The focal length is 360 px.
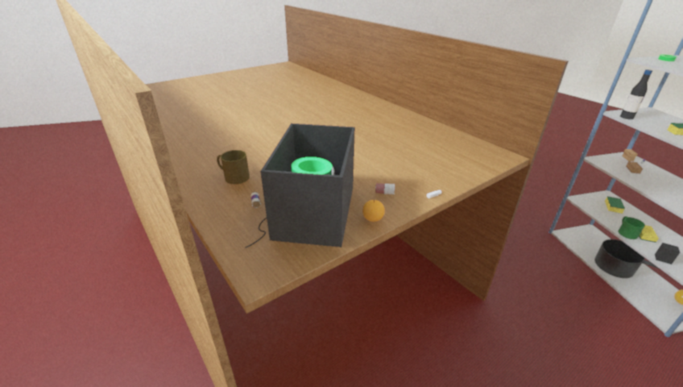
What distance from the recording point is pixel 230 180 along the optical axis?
121.4cm

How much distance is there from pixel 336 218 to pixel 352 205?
0.22 m

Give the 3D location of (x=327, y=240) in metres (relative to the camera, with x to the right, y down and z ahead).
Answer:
(-0.038, 0.126, 0.956)

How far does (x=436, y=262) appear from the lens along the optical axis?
2038 mm

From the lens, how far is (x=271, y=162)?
916mm

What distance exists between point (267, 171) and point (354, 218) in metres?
0.33

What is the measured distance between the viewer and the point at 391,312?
1.78 metres

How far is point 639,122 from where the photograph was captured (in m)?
1.74

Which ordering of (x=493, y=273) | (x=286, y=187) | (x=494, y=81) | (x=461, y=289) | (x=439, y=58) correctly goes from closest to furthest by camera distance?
(x=286, y=187), (x=494, y=81), (x=439, y=58), (x=493, y=273), (x=461, y=289)

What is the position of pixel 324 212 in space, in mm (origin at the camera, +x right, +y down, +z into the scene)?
(-42, 48, 905)

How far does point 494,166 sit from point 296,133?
75.2 cm

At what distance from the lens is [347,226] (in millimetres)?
1039

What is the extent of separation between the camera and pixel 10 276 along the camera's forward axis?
1.95 m

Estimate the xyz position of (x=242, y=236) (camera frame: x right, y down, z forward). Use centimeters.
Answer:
(-27.7, 12.0, 99.6)

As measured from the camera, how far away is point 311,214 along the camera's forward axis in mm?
915

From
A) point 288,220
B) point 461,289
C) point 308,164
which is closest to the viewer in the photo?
point 288,220

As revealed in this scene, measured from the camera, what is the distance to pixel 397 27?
1711mm

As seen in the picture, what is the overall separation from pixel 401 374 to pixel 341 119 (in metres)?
1.16

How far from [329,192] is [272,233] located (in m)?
0.21

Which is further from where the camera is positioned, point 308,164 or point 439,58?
point 439,58

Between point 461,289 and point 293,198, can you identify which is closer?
point 293,198

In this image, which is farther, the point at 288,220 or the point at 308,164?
the point at 308,164

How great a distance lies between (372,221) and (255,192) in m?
0.38
